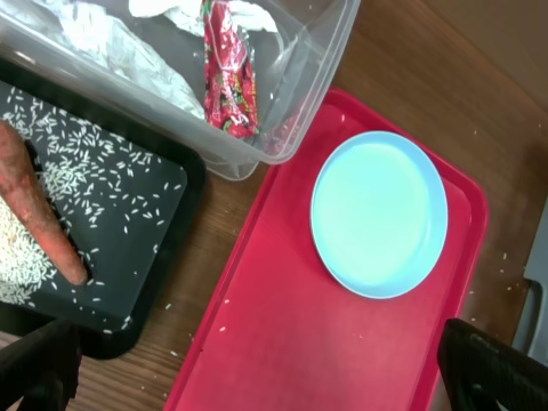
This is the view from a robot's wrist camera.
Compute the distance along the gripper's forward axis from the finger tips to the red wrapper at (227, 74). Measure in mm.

302 mm

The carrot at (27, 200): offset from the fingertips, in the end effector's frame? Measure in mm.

left 182 mm, down 49 mm, forward 188 mm

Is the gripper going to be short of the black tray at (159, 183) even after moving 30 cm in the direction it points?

no

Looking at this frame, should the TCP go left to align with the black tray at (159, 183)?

yes

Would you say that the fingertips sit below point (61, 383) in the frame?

no

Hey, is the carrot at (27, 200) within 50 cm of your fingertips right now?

yes

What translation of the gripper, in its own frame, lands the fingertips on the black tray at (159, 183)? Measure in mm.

left 96 mm, down 60 mm, forward 249 mm

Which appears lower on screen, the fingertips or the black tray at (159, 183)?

the fingertips

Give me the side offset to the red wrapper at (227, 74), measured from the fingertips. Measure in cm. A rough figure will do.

left 3 cm

